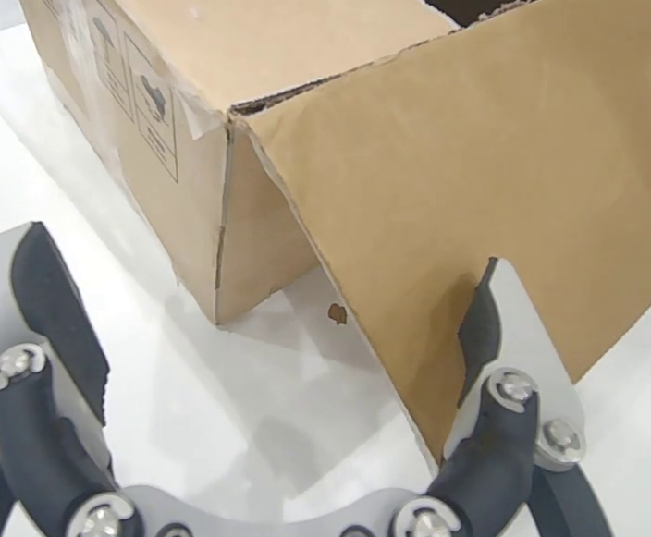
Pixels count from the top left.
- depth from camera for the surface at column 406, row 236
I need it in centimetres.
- About 13.2 centimetres.
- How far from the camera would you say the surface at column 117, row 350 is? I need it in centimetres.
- About 23.3 centimetres.
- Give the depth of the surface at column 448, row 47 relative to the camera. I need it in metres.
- About 0.152 metres.
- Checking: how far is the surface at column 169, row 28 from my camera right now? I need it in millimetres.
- About 131 millimetres.
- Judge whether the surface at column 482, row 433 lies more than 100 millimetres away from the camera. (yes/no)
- No.
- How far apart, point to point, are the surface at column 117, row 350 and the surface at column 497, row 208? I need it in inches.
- About 7.8 inches.
